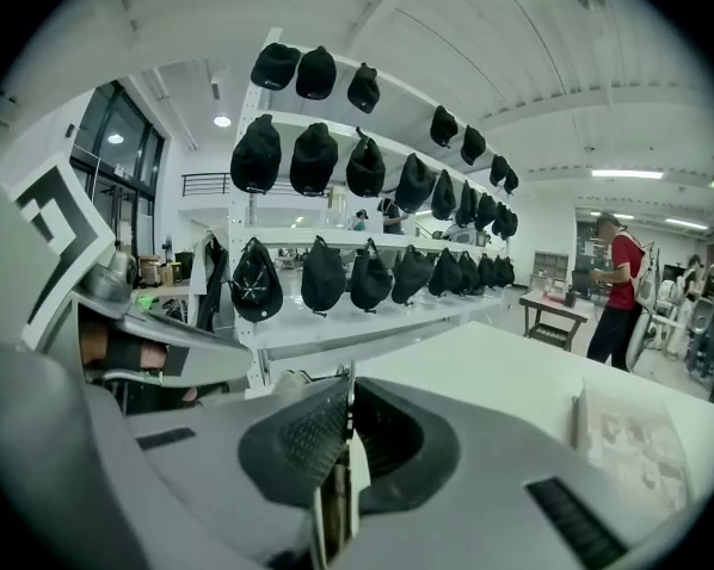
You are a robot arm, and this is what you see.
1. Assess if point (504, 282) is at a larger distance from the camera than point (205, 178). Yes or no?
No.
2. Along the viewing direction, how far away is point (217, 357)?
94mm.
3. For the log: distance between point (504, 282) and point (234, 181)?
1806mm.
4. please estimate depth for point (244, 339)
540mm.
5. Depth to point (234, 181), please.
436mm.
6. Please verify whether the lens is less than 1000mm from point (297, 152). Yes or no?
Yes.
